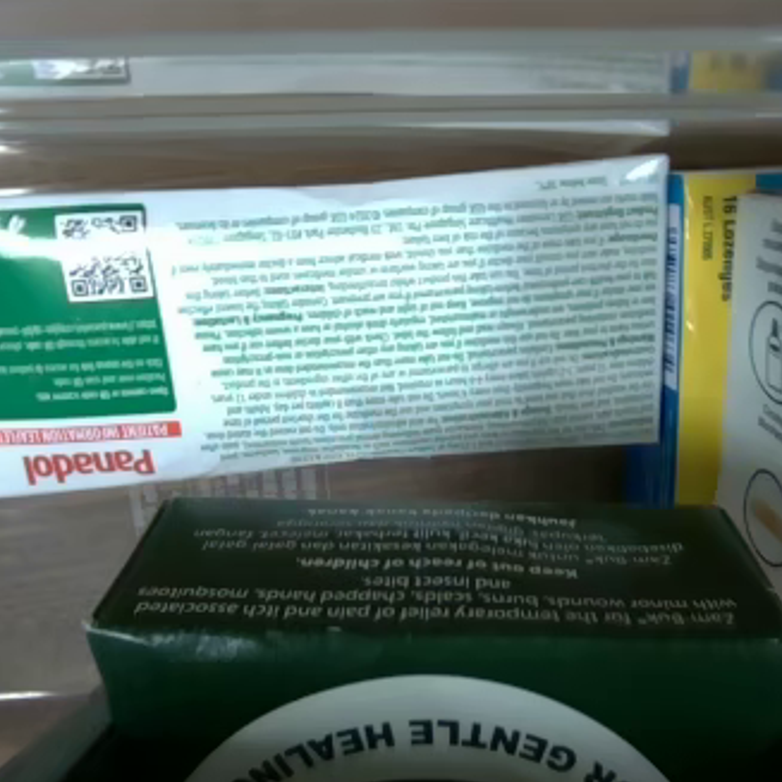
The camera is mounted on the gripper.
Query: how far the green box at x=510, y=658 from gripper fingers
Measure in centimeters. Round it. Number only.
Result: 3
